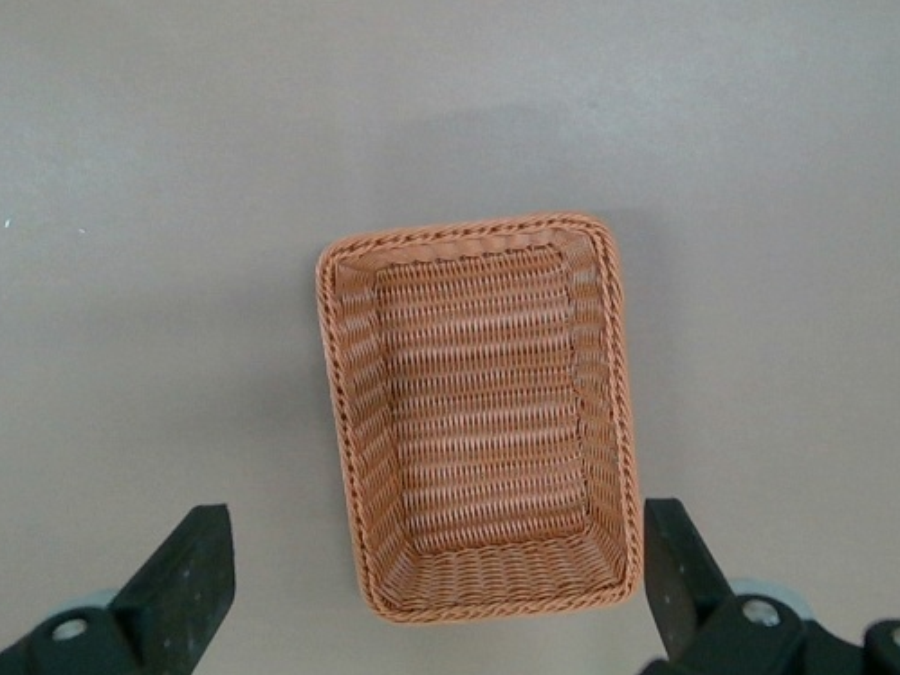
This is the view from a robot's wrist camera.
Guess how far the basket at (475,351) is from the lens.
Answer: 24.6 in
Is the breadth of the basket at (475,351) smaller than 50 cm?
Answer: yes
